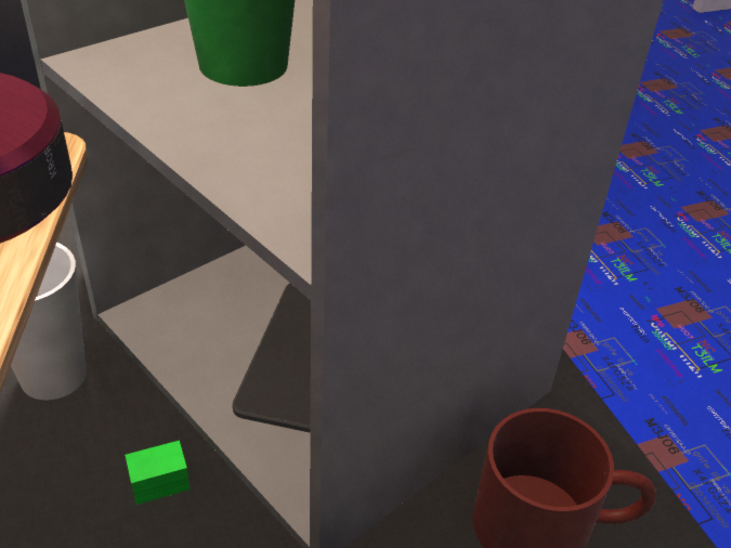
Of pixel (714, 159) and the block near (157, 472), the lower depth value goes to the block near (157, 472).
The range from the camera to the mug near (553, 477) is 62.4 centimetres.
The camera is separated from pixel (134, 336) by 71.6 centimetres.
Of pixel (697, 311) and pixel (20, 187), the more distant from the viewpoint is pixel (697, 311).
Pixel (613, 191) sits 228.0 centimetres from the camera.
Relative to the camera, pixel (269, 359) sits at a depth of 69.1 centimetres.
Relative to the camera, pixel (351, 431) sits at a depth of 50.3 centimetres.
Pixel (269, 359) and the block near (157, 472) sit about 13.7 centimetres from each other.
